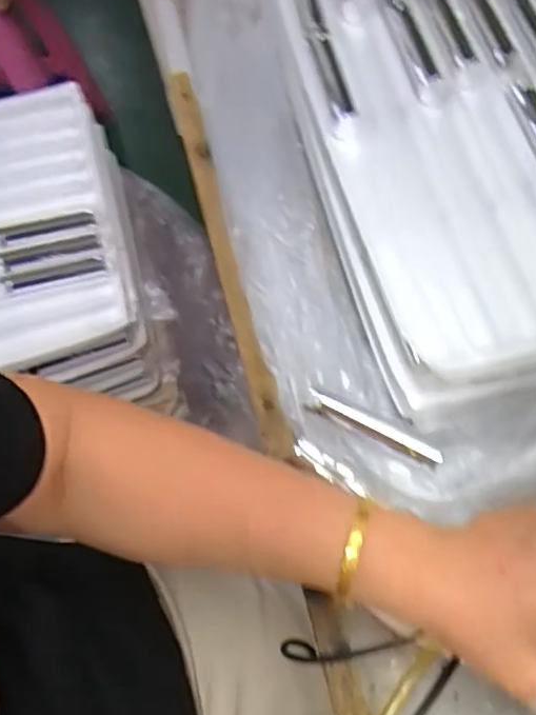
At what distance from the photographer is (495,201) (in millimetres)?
423

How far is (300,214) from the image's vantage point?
18.72 inches

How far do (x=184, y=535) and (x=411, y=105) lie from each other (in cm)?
33.5

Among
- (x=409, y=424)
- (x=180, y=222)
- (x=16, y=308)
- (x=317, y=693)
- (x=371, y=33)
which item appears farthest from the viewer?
(x=180, y=222)

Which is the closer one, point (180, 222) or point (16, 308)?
point (16, 308)

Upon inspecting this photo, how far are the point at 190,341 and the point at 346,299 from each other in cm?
39.3

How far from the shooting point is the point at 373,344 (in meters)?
0.454

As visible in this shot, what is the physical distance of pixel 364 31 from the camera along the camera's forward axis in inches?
20.88

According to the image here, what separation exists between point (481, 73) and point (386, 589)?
0.370m

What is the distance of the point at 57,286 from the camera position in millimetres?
659

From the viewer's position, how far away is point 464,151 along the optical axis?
445 mm

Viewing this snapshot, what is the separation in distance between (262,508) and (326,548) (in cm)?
3.8

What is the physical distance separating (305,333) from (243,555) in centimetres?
17.8

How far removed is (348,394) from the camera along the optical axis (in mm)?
432

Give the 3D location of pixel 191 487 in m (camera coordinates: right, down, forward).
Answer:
(-0.037, 0.065, 0.333)

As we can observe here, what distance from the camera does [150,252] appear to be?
0.869 meters

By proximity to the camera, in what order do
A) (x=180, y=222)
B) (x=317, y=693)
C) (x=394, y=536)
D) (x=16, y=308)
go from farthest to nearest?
(x=180, y=222), (x=16, y=308), (x=317, y=693), (x=394, y=536)

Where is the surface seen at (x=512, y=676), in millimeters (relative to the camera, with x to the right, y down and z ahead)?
(114, 149, 282)

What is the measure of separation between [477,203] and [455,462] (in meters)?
0.168

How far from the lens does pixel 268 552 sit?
0.327m

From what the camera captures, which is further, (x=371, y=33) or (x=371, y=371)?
(x=371, y=33)

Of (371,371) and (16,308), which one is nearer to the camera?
(371,371)

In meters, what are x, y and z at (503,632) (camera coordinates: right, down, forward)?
(0.107, 0.126, 0.278)
